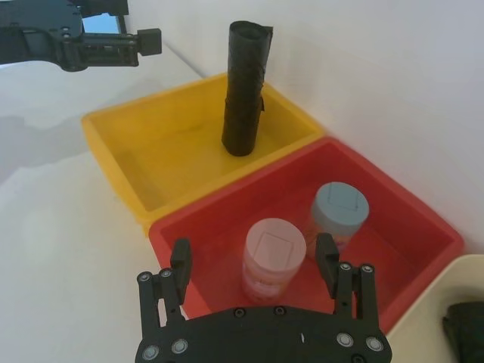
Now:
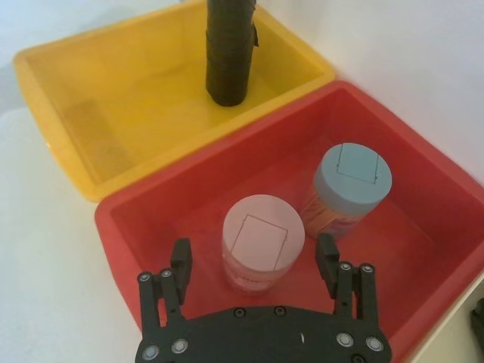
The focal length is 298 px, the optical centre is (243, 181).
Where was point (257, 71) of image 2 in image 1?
[262, 129]
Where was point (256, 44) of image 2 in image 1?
[263, 110]
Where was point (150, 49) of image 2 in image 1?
[178, 112]
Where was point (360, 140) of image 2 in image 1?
[345, 182]
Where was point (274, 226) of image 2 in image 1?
[283, 239]
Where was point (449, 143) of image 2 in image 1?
[412, 183]
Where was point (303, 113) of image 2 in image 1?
[301, 161]
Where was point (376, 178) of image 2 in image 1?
[357, 206]
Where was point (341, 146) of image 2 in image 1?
[330, 184]
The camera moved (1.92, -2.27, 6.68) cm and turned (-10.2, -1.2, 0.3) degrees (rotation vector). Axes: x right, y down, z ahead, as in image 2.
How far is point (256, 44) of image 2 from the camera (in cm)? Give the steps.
Match in image 1: (263, 110)
Lens distortion: small
With the camera's turn undone = (263, 110) rotated by (10.2, 1.2, -0.3) degrees = (270, 50)
Shift in x = 270 − 256 = 14 px
Pixels from centre = 270 − 243 = 27 px
Depth = (focal length × move right − pixels from centre × move ahead) ÷ shift = (298 × 1.92 − 27 × 6.68) ÷ 14 = (572.16 − 180.36) ÷ 14 = 391.8 ÷ 14 = 28.0 cm
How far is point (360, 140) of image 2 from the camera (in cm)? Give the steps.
Match in image 1: (345, 182)
Lens distortion: small
With the camera's turn undone = (345, 182) rotated by (10.2, 1.2, -0.3) degrees = (354, 128)
Shift in y = 128 − 140 = -12 px
Pixels from centre = 128 − 181 = -53 px
Depth = (focal length × move down − pixels from centre × move ahead) ÷ shift = (298 × (-2.27) − (-53) × 6.68) ÷ (-12) = (-676.46 − (-354.04)) ÷ (-12) = -322.42 ÷ (-12) = 26.9 cm
